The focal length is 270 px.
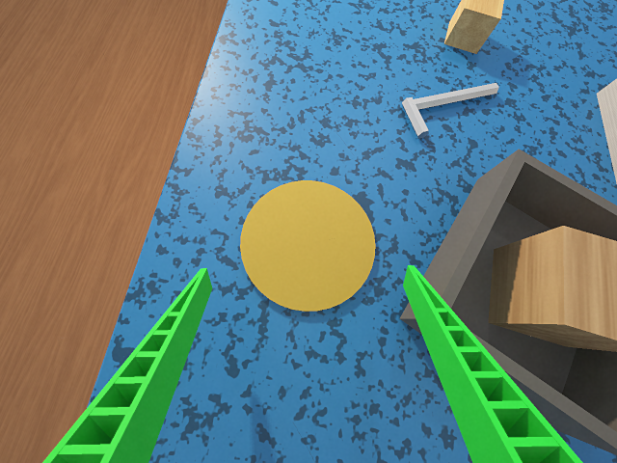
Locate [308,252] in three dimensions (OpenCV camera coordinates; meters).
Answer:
(0.000, 0.013, 0.174)

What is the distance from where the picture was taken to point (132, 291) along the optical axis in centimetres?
16.4

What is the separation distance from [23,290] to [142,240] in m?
0.345

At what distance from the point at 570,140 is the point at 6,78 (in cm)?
163.6

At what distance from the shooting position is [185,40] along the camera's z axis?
1128 millimetres

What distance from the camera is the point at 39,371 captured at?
2.414 ft

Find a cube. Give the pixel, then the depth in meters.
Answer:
(473,23), 0.224 meters

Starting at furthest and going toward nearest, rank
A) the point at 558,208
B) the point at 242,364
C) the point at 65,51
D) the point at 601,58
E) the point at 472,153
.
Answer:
the point at 65,51 > the point at 601,58 > the point at 472,153 > the point at 558,208 > the point at 242,364

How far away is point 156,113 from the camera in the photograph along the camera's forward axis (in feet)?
3.318

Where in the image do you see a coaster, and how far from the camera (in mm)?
(308, 245), 175 mm

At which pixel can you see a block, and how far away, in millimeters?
(557,288), 130 millimeters

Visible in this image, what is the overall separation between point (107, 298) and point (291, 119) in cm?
87.9

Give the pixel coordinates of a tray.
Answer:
(549, 361)

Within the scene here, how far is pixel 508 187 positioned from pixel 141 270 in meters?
0.225

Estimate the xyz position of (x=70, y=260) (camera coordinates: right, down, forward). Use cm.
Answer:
(-72.6, 9.0, 83.0)

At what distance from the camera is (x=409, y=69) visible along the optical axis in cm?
23.3

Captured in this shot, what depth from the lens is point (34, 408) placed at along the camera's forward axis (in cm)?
71.0

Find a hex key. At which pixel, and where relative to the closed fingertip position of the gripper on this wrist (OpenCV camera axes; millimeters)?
[442, 100], offset (107, -127, 81)

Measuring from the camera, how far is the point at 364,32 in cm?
24.3

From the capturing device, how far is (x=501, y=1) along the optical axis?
0.729 ft

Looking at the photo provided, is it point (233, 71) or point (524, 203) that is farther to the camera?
point (233, 71)

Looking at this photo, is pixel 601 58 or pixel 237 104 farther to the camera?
pixel 601 58
